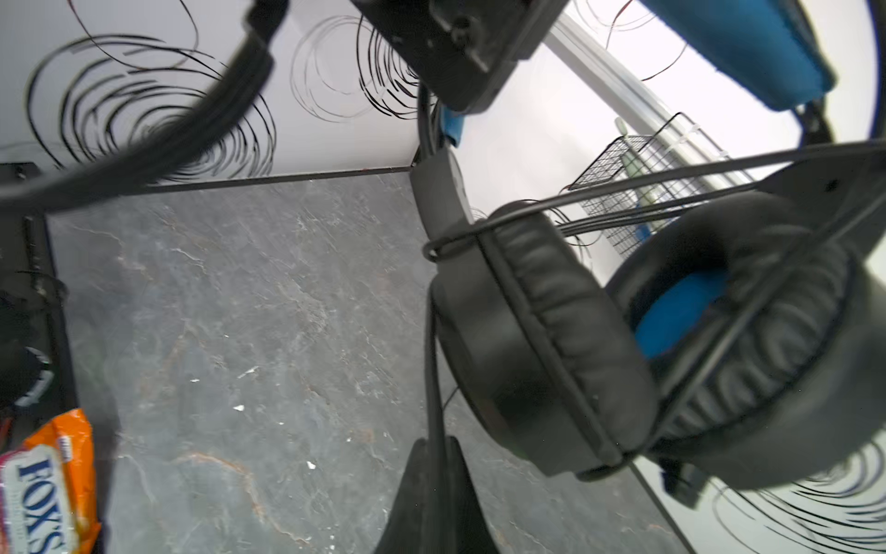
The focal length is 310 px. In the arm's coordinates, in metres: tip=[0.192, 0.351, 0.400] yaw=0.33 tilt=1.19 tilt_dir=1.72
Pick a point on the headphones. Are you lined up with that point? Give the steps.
Headphones: at (595, 377)
Spot straight below the gripper: (296, 521)
Gap right in the image ≈ 0.058 m
Gap up in the image ≈ 0.024 m
Image right, in the arm's axes = (cos(yaw), sin(yaw)) = (cos(0.33), sin(0.33)) = (0.946, 0.324)
Image up, in the arm's axes = (-sin(yaw), cos(yaw)) = (-0.324, 0.946)
Move = gap right · image right + gap up · image up = 0.058 · (0.946, 0.324) + 0.024 · (-0.324, 0.946) = (0.047, 0.041) m
Goal = tip + move = (0.192, 0.351) + (0.047, 0.041) = (0.239, 0.392) m
Distance to move = √(0.047² + 0.041²) = 0.062 m
Lined up (within 0.02 m)? 0.062 ≥ 0.02, so no
